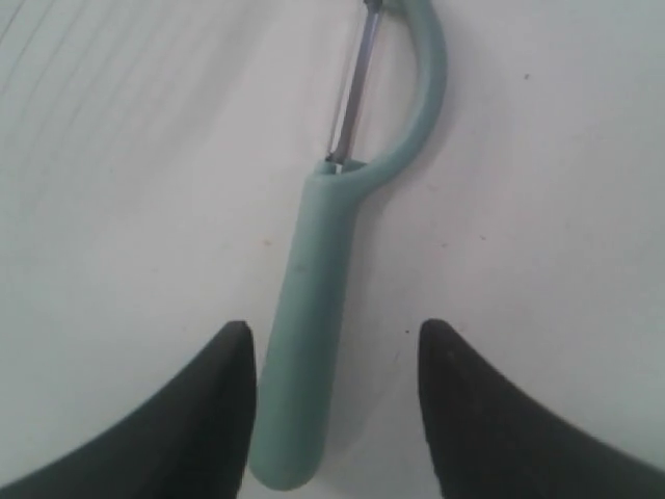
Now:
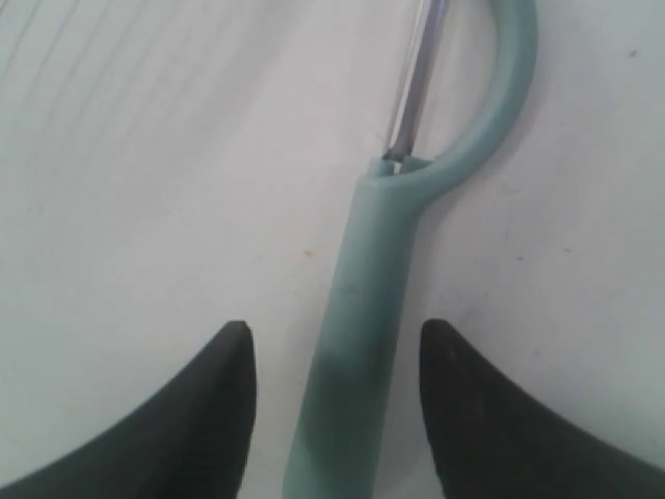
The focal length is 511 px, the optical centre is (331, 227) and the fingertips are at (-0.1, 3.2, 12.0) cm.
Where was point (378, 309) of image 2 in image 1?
[324, 287]
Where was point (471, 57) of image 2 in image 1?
[396, 77]
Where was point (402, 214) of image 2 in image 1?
[343, 207]
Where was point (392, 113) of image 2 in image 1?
[332, 123]
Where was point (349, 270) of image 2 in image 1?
[299, 255]
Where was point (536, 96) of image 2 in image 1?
[451, 108]
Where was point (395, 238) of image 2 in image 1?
[337, 227]
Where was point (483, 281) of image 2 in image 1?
[414, 265]
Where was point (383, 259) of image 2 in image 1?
[328, 245]
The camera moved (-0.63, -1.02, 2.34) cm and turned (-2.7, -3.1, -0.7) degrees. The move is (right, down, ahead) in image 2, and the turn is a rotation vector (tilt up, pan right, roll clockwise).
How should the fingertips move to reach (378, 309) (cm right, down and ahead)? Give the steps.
Match in image 1: (324, 287)
Lens distortion: small
Corrected for the turn = (324, 287) rotated by (2.7, 3.1, 0.7) degrees = (351, 263)
Disparity in y = 263 − 309 = -46 px
Pixels from centre = 263 − 227 = 36 px
Depth = (focal length × move down − pixels from centre × move ahead) ÷ disparity = (511 × (-1.02) − 36 × 2.34) ÷ (-46) = (-521.22 − 84.24) ÷ (-46) = -605.46 ÷ (-46) = 13.2 cm
Right of the camera = (x − centre x) × depth ÷ focal length = (378 − 331) × 13.2 ÷ 511 = 1.2 cm
Down from the camera = (y − centre y) × depth ÷ focal length = (309 − 227) × 13.2 ÷ 511 = 2.1 cm
Offset = (right, down, depth) − fingertips = (1.2, 2.1, 13.2) − (-0.1, 3.2, 12.0) = (1.3, -1.1, 1.2) cm
Between the fingers? maybe
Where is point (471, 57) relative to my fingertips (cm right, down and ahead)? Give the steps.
Match in image 1: (396, 77)
Lens distortion: small
Corrected for the turn = (396, 77) rotated by (2.7, 3.1, 0.7) degrees = (428, 50)
Disparity in x = 428 − 471 = -43 px
Pixels from centre = 428 − 331 = 97 px
Depth = (focal length × move right − pixels from centre × move ahead) ÷ disparity = (511 × (-0.63) − 97 × 2.34) ÷ (-43) = (-321.93 − 226.98) ÷ (-43) = -548.91 ÷ (-43) = 12.8 cm
Right of the camera = (x − centre x) × depth ÷ focal length = (471 − 331) × 12.8 ÷ 511 = 3.5 cm
Down from the camera = (y − centre y) × depth ÷ focal length = (57 − 227) × 12.8 ÷ 511 = -4.3 cm
Offset = (right, down, depth) − fingertips = (3.5, -4.3, 12.8) − (-0.1, 3.2, 12.0) = (3.6, -7.5, 0.8) cm
Between the fingers? no
